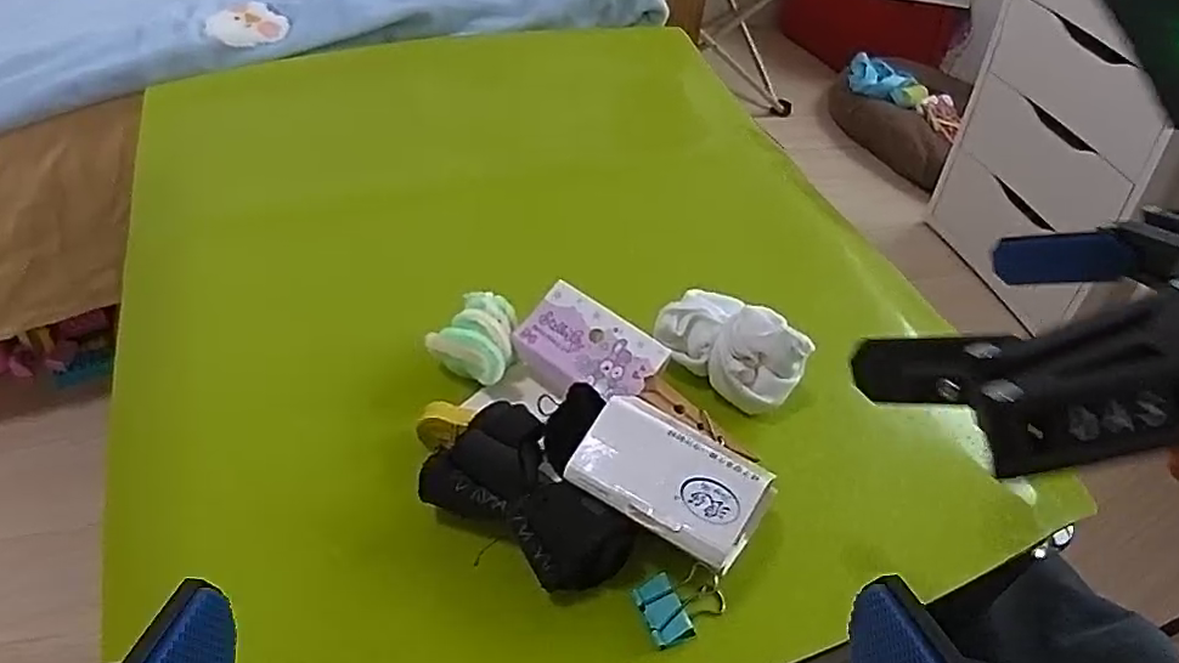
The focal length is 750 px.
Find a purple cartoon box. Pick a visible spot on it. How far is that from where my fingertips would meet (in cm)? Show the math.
Where the fingertips would meet: at (543, 579), depth ≈ 13.1 cm
Purple cartoon box: at (592, 341), depth ≈ 32.1 cm
Ahead = object depth - fingertip depth = 32.1 - 13.1 = 19.0 cm
Right of the fingertips ≈ 2.1 cm
Down from the fingertips ≈ -5.3 cm
Total distance = √(ahead² + right² + down²) = √(19.0² + 2.1² + (-5.3)²) = 19.8 cm
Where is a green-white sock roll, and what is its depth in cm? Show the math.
Pixel: (472, 341)
Edge pixels: (450, 372), (513, 307)
Span in pixels = √((513 - 450)² + (372 - 307)²) = 91 px
Actual span ≈ 4.1 cm
Distance from the camera = focal length × actual span / span in pixels = 750 × 4.1 / 91 = 33.8 cm
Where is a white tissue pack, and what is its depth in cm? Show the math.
Pixel: (677, 476)
Edge pixels: (591, 428), (755, 530)
Span in pixels = √((755 - 591)² + (530 - 428)²) = 193 px
Actual span ≈ 6.7 cm
Distance from the camera = focal length × actual span / span in pixels = 750 × 6.7 / 193 = 26.0 cm
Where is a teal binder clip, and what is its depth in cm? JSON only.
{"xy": [667, 611], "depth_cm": 26.3}
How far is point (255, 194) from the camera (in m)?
0.438
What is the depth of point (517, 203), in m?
0.442
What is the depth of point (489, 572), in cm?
27.6
